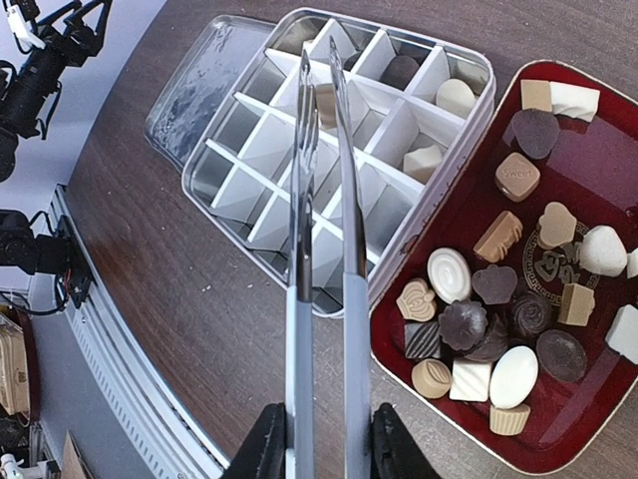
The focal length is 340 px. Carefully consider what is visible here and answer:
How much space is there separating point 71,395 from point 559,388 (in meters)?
0.654

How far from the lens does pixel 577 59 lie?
0.181m

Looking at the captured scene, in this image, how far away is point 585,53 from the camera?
0.178 m

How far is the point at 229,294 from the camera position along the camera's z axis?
28.8 cm

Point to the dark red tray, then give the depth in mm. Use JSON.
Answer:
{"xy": [598, 150], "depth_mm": 170}

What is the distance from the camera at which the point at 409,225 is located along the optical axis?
174mm

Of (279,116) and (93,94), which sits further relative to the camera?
(93,94)

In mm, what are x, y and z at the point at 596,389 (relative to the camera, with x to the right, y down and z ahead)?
(171, 95, 148)

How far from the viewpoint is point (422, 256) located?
208 mm

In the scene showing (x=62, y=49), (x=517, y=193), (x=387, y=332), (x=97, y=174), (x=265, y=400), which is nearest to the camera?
(x=517, y=193)

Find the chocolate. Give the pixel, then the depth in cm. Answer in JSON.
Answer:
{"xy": [464, 324], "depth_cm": 17.9}

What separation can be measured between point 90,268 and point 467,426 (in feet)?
1.670

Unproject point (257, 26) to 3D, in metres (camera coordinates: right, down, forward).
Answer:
(-0.076, -0.241, 0.331)

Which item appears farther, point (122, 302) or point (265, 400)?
point (122, 302)

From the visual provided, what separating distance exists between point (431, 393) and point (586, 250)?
0.127m

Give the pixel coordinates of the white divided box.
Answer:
[436, 199]

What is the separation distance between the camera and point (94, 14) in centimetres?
43.3

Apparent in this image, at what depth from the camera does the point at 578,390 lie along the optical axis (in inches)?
6.07

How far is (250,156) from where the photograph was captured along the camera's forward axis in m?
0.242

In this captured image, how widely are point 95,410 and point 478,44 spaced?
636 mm
